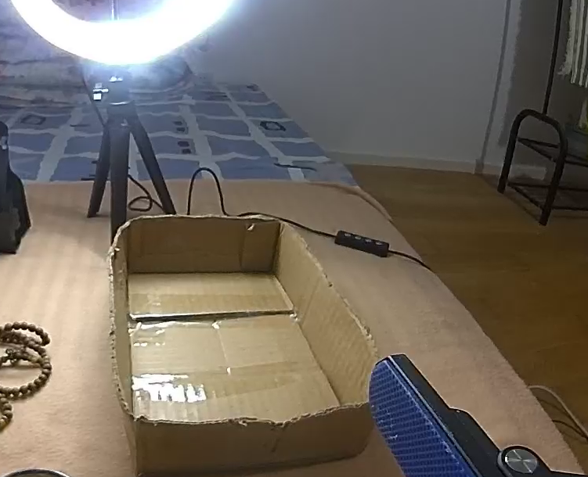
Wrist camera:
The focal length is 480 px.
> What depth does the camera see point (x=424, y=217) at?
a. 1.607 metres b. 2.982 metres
a. 1.607 metres
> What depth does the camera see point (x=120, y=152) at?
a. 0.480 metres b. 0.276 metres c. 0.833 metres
a. 0.480 metres
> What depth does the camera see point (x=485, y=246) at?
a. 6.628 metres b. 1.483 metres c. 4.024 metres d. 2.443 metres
b. 1.483 metres
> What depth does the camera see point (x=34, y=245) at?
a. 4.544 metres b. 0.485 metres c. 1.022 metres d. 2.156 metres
b. 0.485 metres
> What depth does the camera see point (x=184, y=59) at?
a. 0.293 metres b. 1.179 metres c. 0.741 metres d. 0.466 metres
b. 1.179 metres
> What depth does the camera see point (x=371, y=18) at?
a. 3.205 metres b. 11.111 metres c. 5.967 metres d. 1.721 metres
d. 1.721 metres
